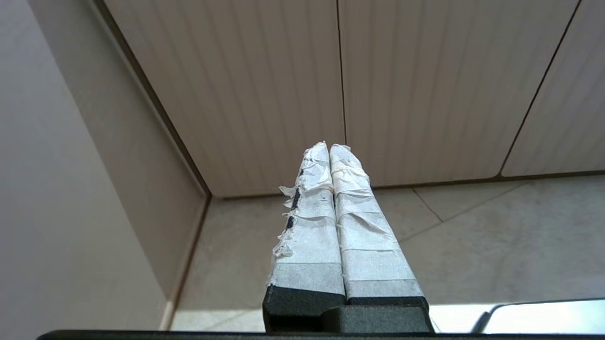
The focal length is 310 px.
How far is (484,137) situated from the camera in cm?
75.7

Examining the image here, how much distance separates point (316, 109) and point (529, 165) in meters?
0.604

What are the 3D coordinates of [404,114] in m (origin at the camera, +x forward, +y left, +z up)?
(0.714, -0.235, 0.139)

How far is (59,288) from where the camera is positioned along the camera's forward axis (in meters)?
0.447

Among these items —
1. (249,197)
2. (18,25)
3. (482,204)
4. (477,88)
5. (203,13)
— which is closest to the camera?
(18,25)

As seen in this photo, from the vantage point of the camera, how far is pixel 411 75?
2.104 feet

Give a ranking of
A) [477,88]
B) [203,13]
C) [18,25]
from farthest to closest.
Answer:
[477,88] > [203,13] > [18,25]

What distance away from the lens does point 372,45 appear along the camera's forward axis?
596mm

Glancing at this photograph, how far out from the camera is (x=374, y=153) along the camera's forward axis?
2.643 ft

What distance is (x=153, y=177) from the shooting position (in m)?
0.709

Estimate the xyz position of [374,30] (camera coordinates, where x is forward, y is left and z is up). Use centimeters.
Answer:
(57.6, -13.3, 27.0)

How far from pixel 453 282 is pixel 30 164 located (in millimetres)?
843

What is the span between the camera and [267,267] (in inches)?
32.16

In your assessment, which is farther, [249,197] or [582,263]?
[249,197]

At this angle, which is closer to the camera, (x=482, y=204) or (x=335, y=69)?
(x=335, y=69)

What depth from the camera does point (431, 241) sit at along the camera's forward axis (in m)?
0.807

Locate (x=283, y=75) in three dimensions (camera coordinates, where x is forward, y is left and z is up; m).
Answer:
(0.645, 0.043, 0.207)

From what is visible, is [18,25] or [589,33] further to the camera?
[589,33]

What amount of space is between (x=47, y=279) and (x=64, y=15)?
415mm

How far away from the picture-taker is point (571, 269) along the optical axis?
0.706 m

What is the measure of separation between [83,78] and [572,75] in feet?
3.106

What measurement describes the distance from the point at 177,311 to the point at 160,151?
402mm

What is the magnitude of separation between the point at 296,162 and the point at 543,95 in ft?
1.948
